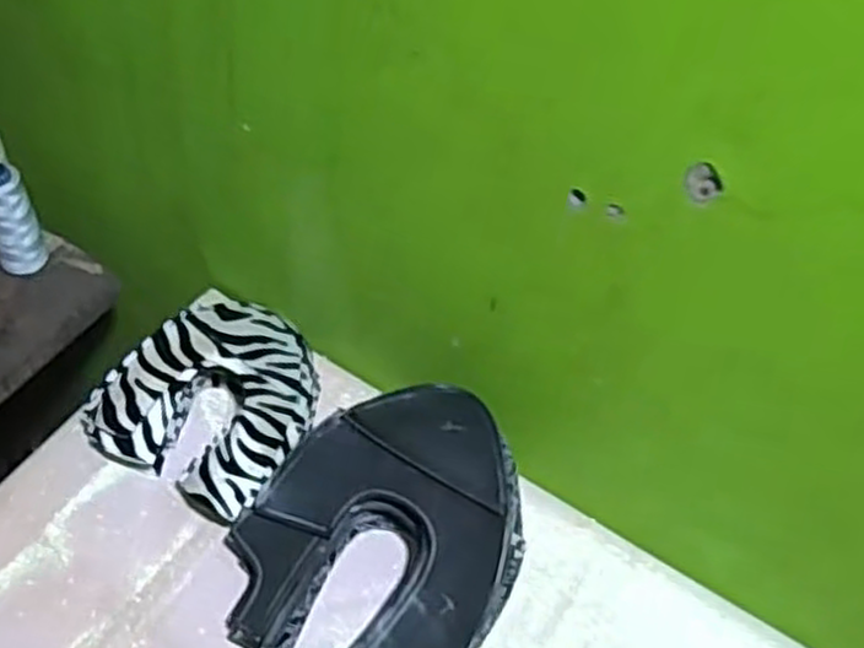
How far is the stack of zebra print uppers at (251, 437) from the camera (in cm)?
76.5
